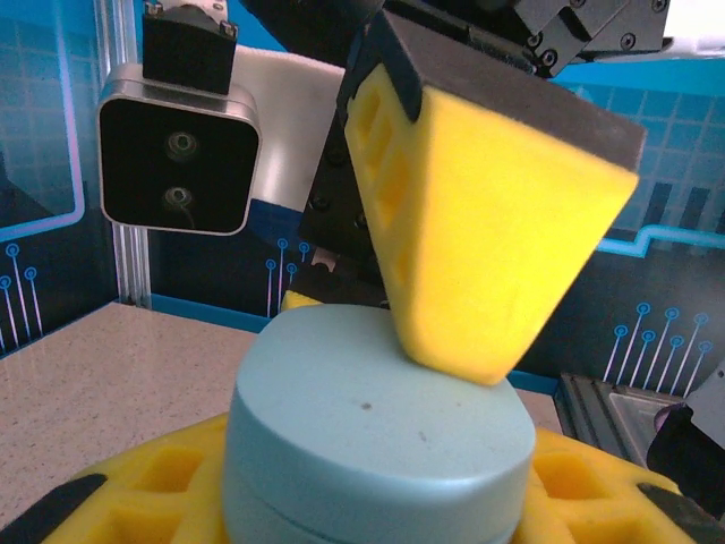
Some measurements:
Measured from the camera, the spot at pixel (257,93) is 13.3 centimetres away.
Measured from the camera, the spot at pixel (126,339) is 62.9 centimetres away.
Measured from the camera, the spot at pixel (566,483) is 6.2 centimetres away.
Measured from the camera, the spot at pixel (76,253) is 67.0 centimetres away.
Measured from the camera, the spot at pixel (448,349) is 6.1 centimetres away.
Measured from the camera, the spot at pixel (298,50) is 18.2 centimetres away.
